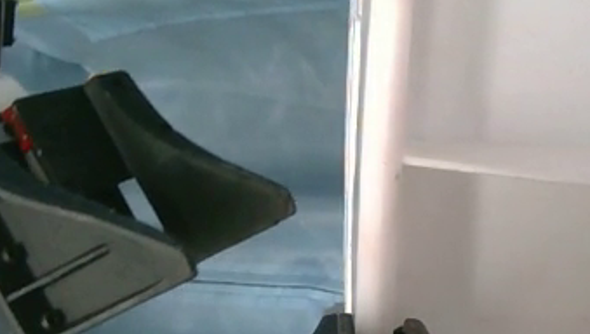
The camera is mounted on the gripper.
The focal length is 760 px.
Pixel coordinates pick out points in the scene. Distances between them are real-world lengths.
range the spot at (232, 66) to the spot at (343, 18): 124 millimeters
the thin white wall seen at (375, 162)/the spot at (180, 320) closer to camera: the thin white wall seen at (375, 162)
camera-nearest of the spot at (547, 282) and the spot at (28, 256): the spot at (547, 282)
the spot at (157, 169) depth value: 334 millimeters
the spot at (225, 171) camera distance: 324 millimeters
